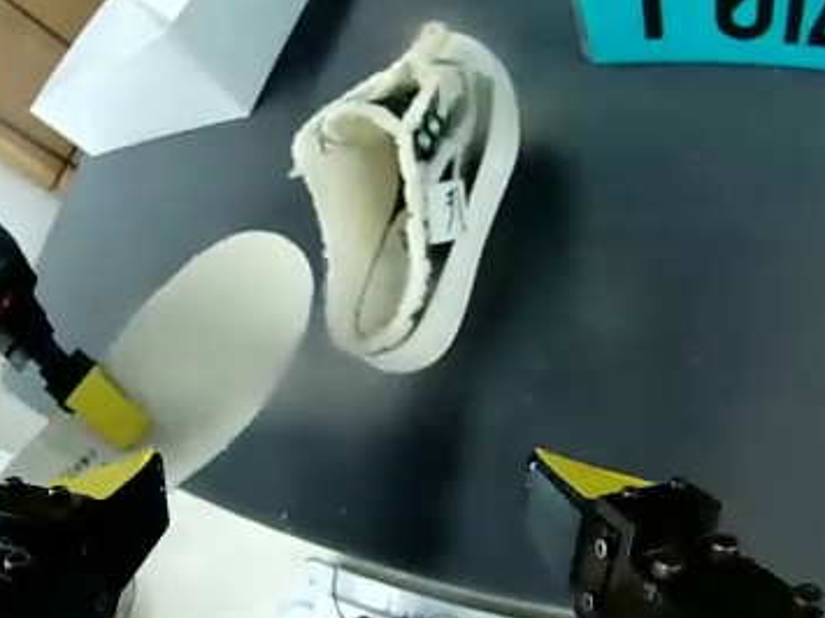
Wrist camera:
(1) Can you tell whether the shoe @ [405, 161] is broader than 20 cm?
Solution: No
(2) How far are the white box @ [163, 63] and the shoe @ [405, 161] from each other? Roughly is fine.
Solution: 35 cm
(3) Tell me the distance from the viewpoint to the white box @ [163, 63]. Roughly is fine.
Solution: 45 cm
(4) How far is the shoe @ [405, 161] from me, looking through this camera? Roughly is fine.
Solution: 25 cm
